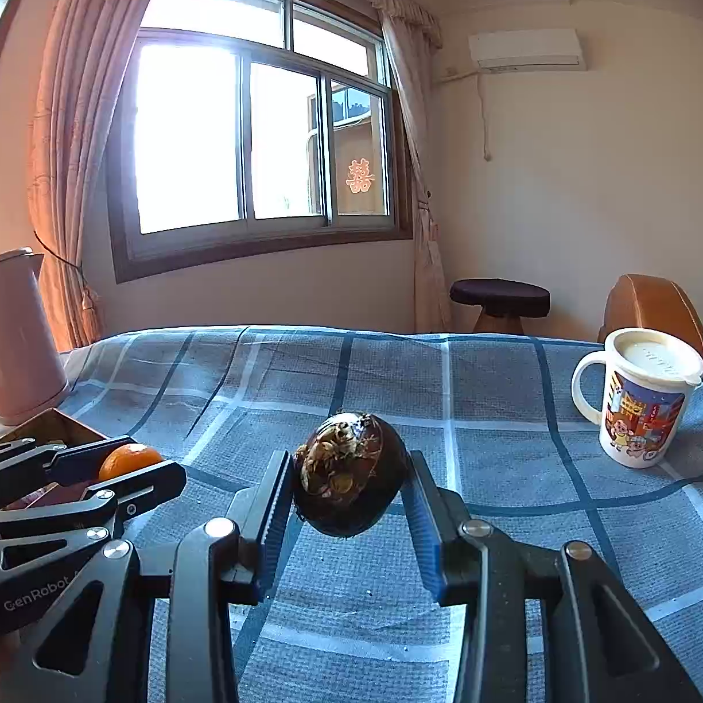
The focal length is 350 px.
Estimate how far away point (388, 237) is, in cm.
206.9
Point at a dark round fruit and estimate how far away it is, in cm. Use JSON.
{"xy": [348, 473], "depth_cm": 10.1}
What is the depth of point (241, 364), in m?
0.383
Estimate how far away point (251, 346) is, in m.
0.396
